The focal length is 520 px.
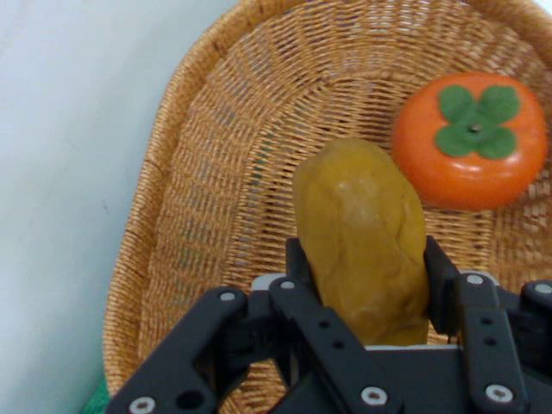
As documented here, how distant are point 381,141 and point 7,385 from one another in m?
0.345

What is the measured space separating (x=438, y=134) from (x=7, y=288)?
0.340m

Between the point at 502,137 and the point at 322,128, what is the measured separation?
133mm

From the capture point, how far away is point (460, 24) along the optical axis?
14.30 inches

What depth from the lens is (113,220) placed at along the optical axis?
47.9cm

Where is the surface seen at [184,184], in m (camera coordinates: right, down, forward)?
(-0.063, -0.015, 0.357)

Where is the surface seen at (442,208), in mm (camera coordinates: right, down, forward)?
(112, 1, 354)

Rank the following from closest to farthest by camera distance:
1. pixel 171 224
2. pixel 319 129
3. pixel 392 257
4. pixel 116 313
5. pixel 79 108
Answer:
1. pixel 392 257
2. pixel 116 313
3. pixel 171 224
4. pixel 319 129
5. pixel 79 108

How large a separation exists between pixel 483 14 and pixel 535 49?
0.044m

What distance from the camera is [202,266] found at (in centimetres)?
35.9

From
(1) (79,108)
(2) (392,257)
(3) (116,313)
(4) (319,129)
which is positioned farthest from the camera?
(1) (79,108)

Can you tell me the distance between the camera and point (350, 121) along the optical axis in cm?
38.6

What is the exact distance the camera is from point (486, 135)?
0.972 ft

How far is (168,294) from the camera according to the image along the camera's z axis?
33.9 cm

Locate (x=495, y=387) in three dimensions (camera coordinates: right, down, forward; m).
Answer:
(0.039, 0.033, 0.095)

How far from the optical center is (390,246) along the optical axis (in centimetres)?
16.6

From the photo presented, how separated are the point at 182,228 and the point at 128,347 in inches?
3.48

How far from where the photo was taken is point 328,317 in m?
0.121

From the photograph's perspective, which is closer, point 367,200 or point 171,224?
point 367,200

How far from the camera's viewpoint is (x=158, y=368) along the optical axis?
0.360 feet

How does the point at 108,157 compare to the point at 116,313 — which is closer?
the point at 116,313

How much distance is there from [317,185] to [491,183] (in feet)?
0.527

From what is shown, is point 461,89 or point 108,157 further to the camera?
point 108,157
